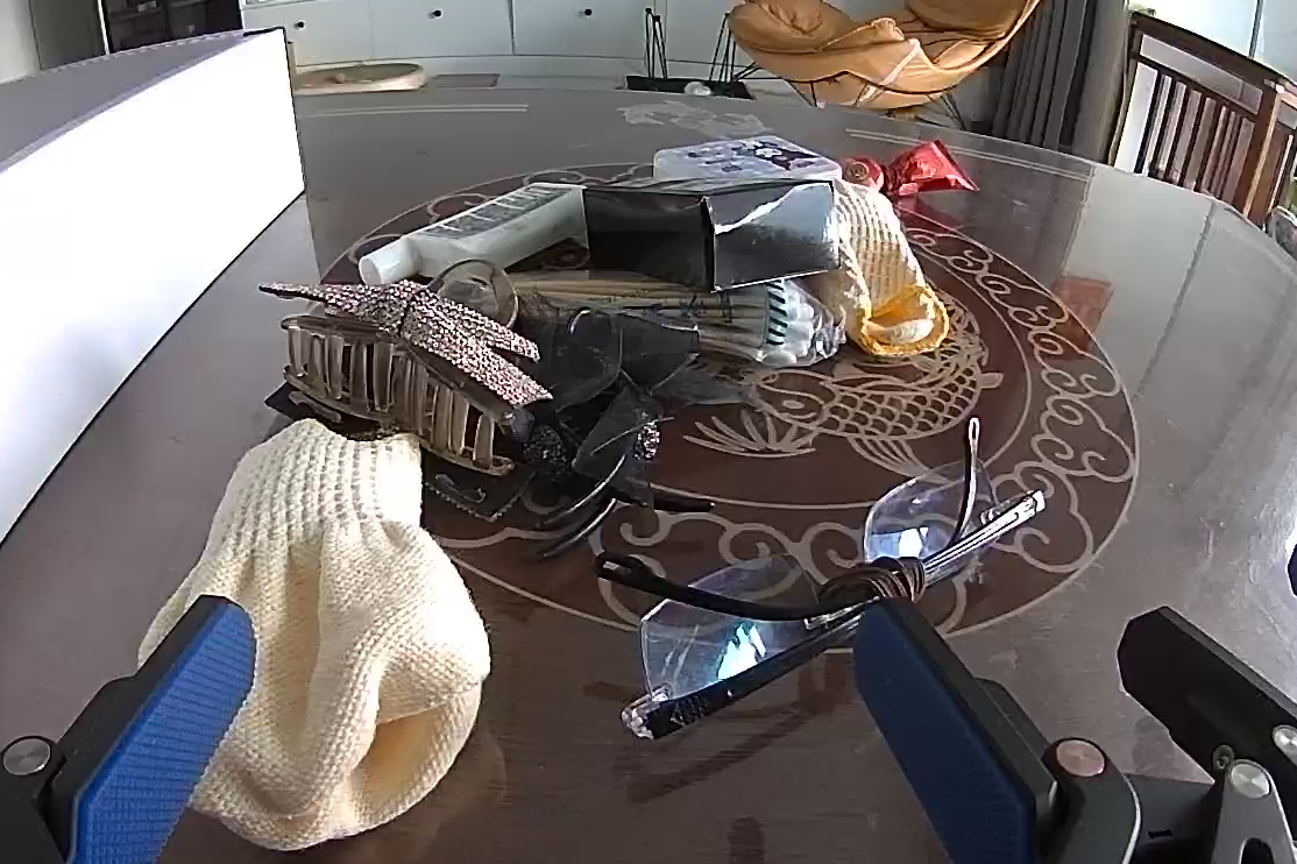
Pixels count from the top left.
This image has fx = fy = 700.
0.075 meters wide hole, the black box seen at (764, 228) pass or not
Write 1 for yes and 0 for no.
1

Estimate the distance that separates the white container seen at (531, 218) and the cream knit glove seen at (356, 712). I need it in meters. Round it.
About 0.23 meters.

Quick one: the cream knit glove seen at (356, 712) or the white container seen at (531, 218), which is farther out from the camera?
The white container.

